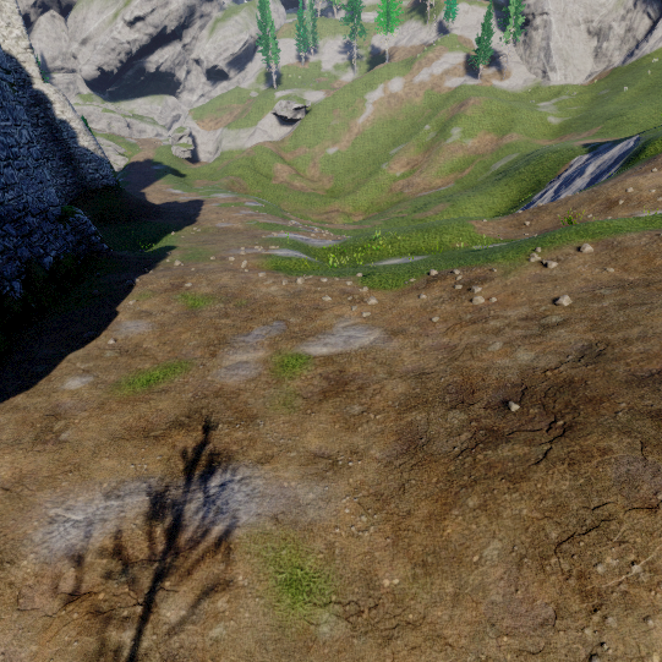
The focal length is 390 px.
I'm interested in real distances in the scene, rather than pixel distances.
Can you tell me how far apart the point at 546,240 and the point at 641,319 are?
562 centimetres

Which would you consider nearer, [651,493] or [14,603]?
[651,493]

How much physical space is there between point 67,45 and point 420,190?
79.7 m

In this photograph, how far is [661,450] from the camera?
4.51 meters

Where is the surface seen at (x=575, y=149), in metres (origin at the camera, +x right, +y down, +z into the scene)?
(23.12, -17.09, 37.55)

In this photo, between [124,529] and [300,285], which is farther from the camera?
[300,285]

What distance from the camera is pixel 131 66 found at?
80080 millimetres

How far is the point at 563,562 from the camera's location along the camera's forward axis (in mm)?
4242

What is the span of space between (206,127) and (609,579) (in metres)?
89.5

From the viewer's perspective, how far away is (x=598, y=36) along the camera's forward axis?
216ft

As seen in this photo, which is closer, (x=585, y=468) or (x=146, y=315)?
(x=585, y=468)

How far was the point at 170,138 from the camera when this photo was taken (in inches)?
2927

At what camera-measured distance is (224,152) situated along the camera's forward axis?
7100 centimetres

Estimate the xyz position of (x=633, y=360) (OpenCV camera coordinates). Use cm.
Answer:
(473, 47, 617)

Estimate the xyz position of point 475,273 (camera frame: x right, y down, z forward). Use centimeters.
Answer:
(425, -168, 1162)

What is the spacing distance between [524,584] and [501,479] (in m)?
1.22

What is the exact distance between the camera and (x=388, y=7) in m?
70.8

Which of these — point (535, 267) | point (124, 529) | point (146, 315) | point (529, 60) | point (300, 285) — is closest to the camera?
point (124, 529)

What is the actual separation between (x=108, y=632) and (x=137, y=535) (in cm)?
119

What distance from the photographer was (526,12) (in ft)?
225

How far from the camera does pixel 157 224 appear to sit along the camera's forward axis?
30540mm

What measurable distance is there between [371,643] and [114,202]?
120 ft

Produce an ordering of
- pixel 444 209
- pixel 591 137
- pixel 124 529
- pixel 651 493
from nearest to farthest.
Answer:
pixel 651 493
pixel 124 529
pixel 444 209
pixel 591 137
